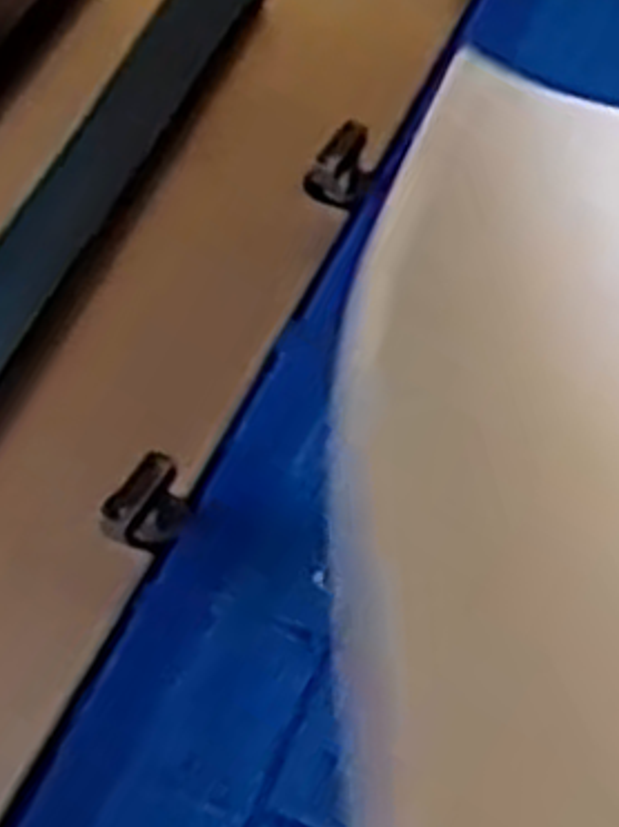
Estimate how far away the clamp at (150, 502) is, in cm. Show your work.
Endpoints: (174, 459), (106, 535)
Physical span ≈ 5.3 cm
Span in pixels = √((174 − 106)² + (535 − 459)²) = 102 px
Focal length ≈ 1600 px
Depth = focal length × physical span ÷ span in pixels = 1600 × 5.3 ÷ 102 = 83.1 cm
